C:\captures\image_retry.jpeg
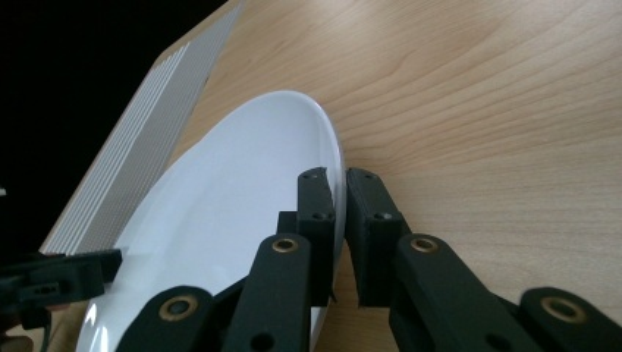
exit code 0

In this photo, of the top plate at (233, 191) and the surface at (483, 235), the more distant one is the top plate at (233, 191).
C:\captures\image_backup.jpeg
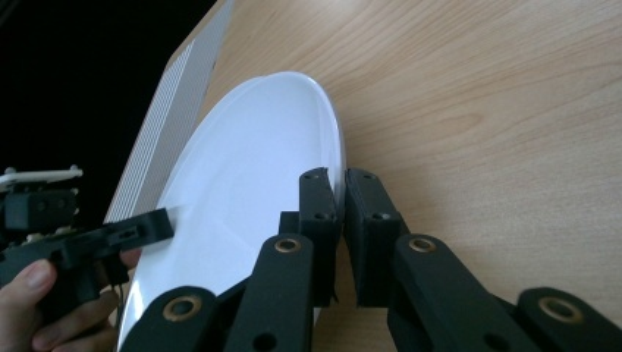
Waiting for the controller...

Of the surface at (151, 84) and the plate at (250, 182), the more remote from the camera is the surface at (151, 84).
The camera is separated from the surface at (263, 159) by 207 mm.
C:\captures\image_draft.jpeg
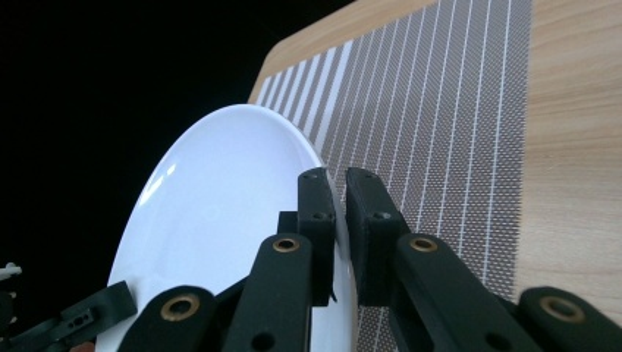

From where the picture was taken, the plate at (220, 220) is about 195 mm away.
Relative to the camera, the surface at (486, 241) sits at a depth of 157 mm.
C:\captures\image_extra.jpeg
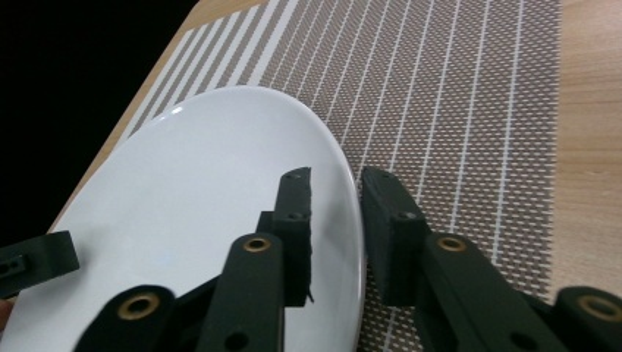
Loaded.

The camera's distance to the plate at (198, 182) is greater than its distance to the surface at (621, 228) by 98 mm.
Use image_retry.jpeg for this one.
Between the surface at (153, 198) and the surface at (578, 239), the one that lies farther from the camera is the surface at (153, 198).
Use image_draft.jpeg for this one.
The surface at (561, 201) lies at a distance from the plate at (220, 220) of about 176 mm.
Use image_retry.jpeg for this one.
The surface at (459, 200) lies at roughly 129 mm from the camera.
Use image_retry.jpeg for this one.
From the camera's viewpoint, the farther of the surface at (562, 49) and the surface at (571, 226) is the surface at (562, 49).
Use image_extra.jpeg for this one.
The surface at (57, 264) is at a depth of 167 mm.
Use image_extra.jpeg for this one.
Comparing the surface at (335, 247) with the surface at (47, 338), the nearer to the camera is the surface at (335, 247).
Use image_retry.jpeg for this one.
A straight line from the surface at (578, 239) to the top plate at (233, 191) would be 175 mm long.
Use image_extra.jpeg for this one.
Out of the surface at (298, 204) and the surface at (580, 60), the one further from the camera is the surface at (580, 60).
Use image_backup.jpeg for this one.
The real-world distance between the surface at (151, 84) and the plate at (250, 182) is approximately 1281 mm.
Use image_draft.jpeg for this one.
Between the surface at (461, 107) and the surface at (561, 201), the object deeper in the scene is the surface at (461, 107).
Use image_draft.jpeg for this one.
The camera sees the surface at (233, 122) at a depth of 193 mm.
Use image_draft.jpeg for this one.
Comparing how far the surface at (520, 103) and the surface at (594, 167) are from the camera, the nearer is the surface at (594, 167).
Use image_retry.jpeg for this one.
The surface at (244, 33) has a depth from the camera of 413 mm.
